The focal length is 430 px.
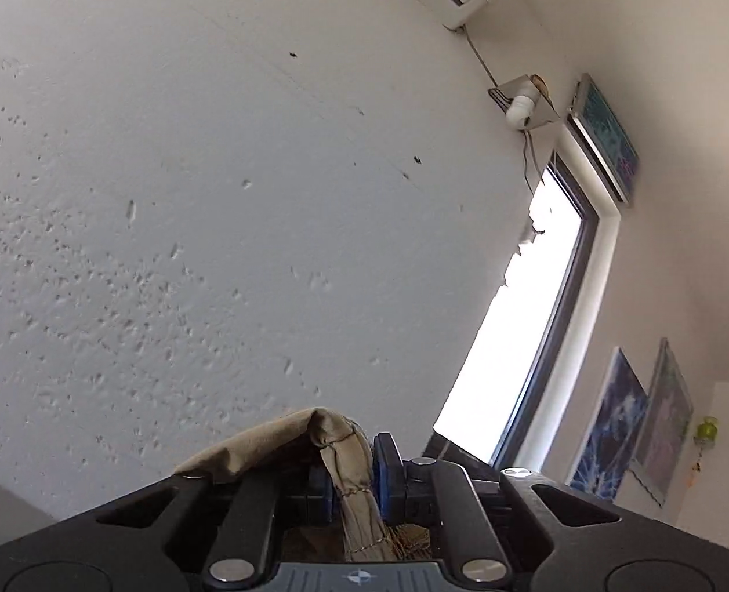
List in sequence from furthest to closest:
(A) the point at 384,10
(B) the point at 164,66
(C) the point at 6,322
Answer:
(A) the point at 384,10
(B) the point at 164,66
(C) the point at 6,322

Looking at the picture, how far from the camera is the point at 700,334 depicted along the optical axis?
2.15 meters

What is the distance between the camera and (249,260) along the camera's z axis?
2.789ft

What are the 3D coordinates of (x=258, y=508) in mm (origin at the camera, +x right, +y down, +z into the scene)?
(-21, 41, 74)

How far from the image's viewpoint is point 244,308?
2.755 ft

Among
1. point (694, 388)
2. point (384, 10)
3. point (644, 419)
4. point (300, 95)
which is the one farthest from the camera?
point (694, 388)

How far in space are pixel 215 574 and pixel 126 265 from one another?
2.630ft

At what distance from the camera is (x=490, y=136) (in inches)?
49.04

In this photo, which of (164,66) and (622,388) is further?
(622,388)

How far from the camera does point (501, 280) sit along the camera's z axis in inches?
48.31

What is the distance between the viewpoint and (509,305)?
1.32 metres

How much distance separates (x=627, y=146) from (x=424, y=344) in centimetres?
143.0

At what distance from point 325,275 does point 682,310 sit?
2.14 metres

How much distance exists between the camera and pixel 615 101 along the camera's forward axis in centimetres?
149.1

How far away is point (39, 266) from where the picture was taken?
0.63 m

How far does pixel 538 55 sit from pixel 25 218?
5.646 feet

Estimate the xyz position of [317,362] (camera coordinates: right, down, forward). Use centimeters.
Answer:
(-10.1, 14.3, 91.5)

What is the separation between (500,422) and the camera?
4.351 ft

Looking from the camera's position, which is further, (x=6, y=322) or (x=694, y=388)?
(x=694, y=388)

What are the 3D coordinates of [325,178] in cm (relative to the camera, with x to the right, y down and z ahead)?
(-8.7, -26.7, 94.7)

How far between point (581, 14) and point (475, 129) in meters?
0.79

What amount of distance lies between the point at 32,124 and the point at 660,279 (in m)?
2.44

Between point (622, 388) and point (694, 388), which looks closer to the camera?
point (622, 388)
